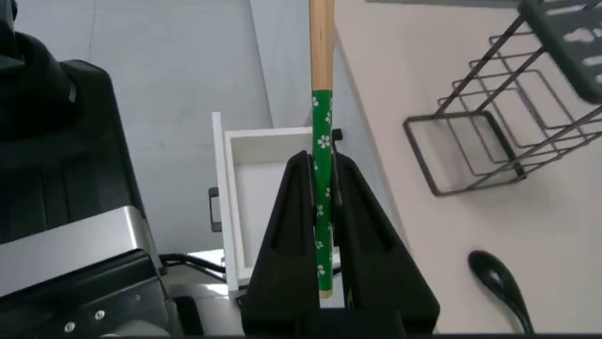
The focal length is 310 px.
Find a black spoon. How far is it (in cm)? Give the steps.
Pixel: (490, 269)
Opposite edges: (497, 296), (515, 281)
Span in the image = √((515 - 497)² + (296 - 281)²) = 23 px
Actual span ≈ 2.7 cm
Distance = focal length × actual span / span in the image = 310 × 2.7 / 23 = 36.4 cm
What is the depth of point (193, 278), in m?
0.814
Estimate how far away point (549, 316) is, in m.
0.353
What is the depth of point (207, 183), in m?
1.130
